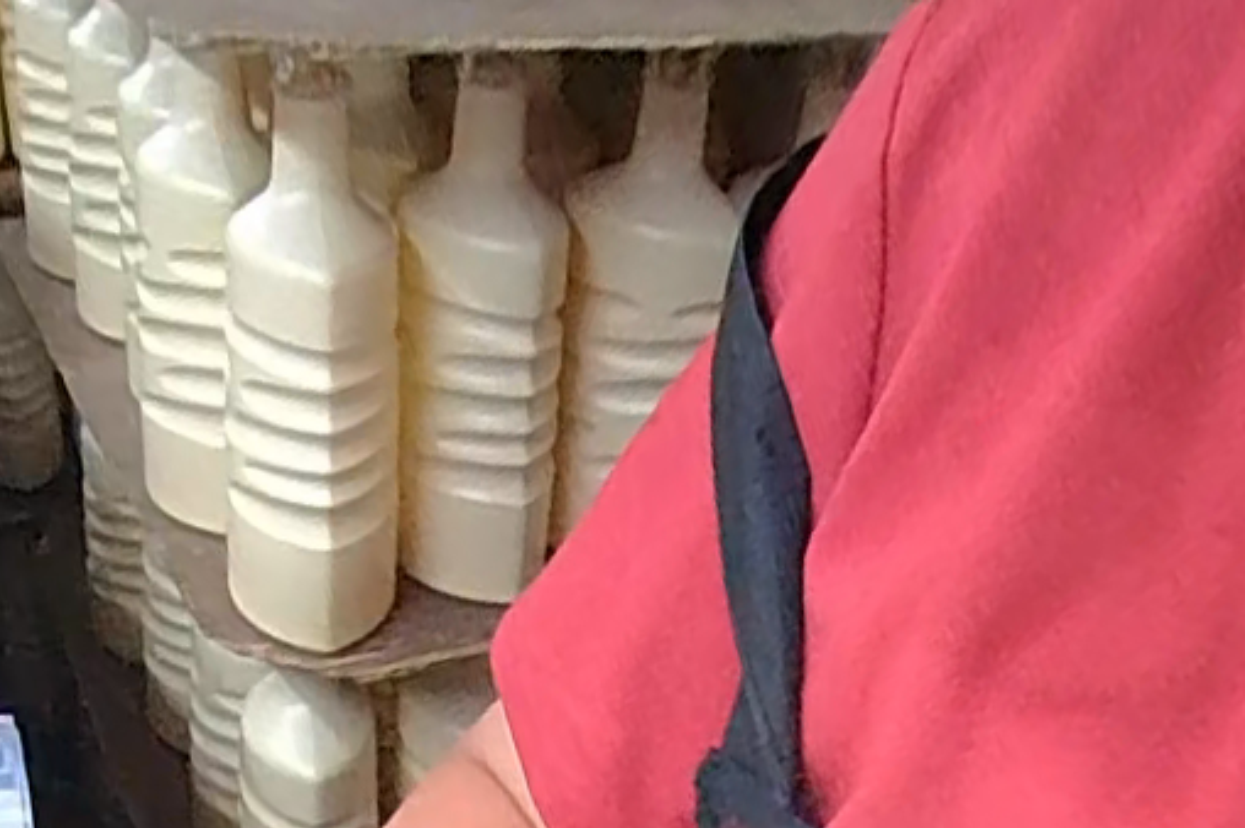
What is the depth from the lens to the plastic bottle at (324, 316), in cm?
56.8
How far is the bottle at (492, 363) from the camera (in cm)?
59.7
